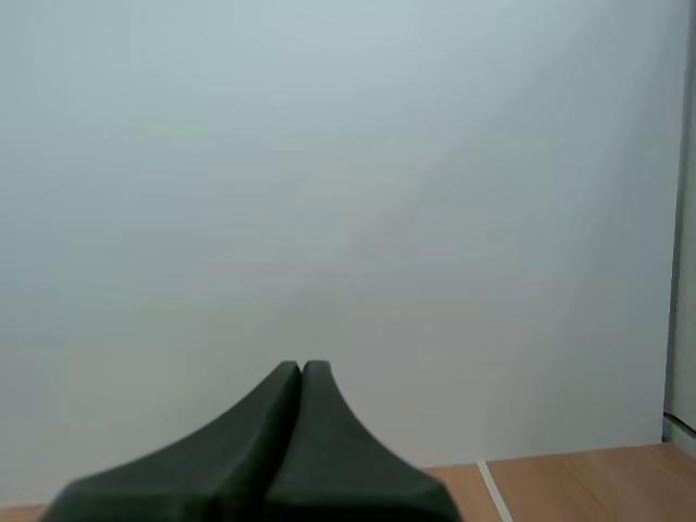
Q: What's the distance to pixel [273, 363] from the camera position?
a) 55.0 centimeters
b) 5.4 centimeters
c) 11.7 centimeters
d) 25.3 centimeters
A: a) 55.0 centimeters
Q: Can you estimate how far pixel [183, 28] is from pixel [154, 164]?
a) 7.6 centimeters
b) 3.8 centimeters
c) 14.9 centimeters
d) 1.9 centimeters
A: c) 14.9 centimeters
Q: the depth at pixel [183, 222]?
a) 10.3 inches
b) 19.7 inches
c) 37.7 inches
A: b) 19.7 inches
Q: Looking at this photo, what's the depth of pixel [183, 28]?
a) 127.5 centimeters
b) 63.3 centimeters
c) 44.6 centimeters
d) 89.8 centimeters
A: c) 44.6 centimeters
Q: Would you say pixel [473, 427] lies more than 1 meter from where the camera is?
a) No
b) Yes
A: a) No
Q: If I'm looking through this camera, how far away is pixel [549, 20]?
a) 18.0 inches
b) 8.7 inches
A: a) 18.0 inches
